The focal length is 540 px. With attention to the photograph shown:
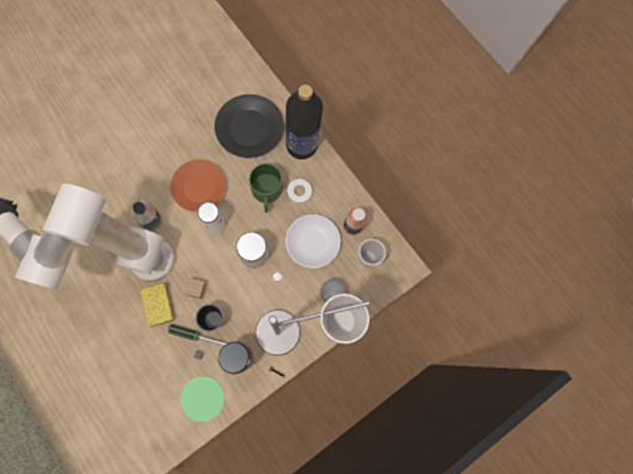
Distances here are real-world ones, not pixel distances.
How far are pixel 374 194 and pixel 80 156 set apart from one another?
1.237m

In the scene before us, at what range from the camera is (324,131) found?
235.2 cm

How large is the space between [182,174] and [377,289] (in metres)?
0.598

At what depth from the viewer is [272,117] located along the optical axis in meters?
1.483

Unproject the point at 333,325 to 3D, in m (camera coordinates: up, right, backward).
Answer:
(-0.179, 0.033, -1.099)

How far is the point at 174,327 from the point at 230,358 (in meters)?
0.213

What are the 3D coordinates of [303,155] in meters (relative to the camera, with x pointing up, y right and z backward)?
(0.219, -0.036, -1.440)

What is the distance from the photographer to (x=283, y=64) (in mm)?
2412

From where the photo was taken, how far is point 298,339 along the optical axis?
4.446 ft

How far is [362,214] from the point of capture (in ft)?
4.334

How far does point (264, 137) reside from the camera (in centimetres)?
147.6

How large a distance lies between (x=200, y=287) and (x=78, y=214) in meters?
0.442

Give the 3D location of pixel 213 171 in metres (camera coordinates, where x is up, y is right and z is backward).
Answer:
(0.177, -0.277, -1.437)

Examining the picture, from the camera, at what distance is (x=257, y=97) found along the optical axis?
1.488 metres

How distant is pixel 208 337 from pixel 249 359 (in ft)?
0.553

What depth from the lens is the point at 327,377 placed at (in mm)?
2128

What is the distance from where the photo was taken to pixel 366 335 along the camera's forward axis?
2.172 meters
